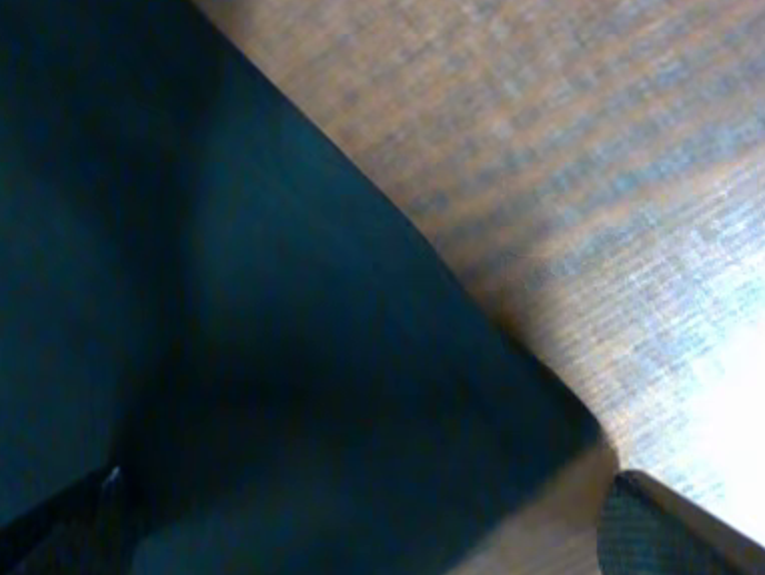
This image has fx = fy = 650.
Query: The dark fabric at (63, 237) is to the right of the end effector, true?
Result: no
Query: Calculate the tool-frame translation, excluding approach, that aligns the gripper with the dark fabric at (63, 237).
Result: left 5.0 cm, up 3.1 cm
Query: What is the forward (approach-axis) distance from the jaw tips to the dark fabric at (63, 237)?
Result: 2.6 cm
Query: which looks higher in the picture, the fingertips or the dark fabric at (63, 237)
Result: the dark fabric at (63, 237)
